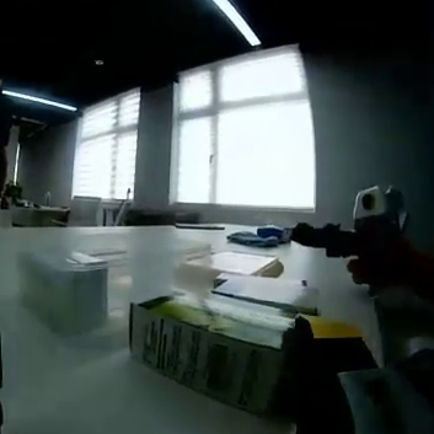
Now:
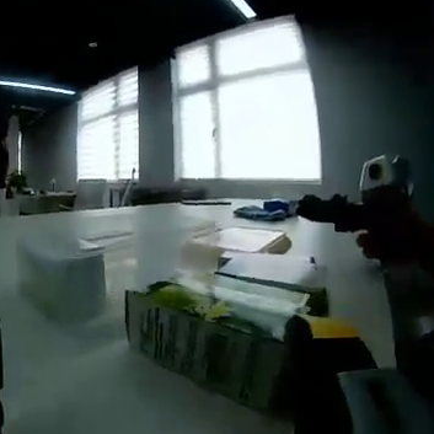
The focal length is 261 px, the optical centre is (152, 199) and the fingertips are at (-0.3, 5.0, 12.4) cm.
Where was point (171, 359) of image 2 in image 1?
[173, 369]
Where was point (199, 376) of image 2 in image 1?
[200, 386]
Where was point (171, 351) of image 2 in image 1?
[174, 361]
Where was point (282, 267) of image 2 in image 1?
[275, 289]
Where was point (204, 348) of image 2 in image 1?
[206, 359]
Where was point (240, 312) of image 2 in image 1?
[239, 325]
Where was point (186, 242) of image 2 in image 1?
[180, 264]
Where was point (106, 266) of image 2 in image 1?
[109, 280]
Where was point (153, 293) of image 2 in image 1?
[156, 306]
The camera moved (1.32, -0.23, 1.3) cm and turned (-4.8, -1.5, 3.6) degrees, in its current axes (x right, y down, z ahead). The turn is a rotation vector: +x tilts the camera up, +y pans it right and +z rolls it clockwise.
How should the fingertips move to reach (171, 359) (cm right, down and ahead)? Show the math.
Same point in image 1: (173, 369)
Lens distortion: too large to triangulate
Depth ≈ 15.6 cm
Right of the camera ≈ 1.3 cm
Down from the camera ≈ 11.1 cm
From the fingertips = (right, down, depth) − fingertips = (1.3, 11.1, 15.6) − (-0.3, 5.0, 12.4) = (1.6, 6.1, 3.2) cm
Is that point where the fingertips would close? no
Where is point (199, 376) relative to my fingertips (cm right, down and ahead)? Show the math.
Same point in image 1: (200, 386)
Lens distortion: too large to triangulate
Depth ≈ 13.9 cm
Right of the camera ≈ 3.1 cm
Down from the camera ≈ 11.5 cm
From the fingertips = (right, down, depth) − fingertips = (3.1, 11.5, 13.9) − (-0.3, 5.0, 12.4) = (3.4, 6.5, 1.5) cm
Is that point where the fingertips would close? no
